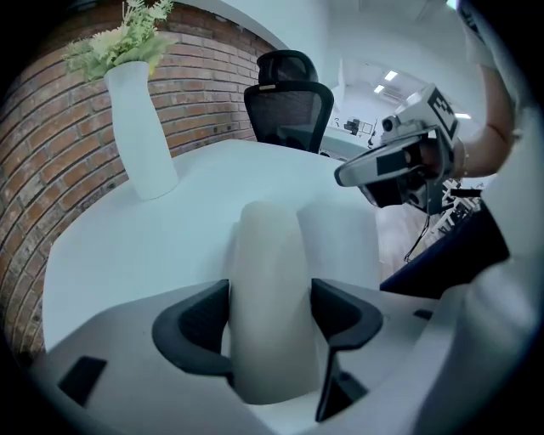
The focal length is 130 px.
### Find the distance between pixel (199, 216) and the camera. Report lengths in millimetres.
Pixel (199, 216) is at a depth of 169 millimetres.

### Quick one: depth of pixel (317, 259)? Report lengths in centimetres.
The z-distance from the camera to pixel (317, 259) is 12.9 centimetres.

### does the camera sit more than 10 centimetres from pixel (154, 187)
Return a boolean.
true

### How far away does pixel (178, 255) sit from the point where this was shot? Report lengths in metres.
In this image, the depth of pixel (178, 255) is roughly 0.122 metres.

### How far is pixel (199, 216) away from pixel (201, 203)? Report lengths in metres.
The direct distance between pixel (199, 216) and pixel (201, 203) works out to 0.030 metres.

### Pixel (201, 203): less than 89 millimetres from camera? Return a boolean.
false

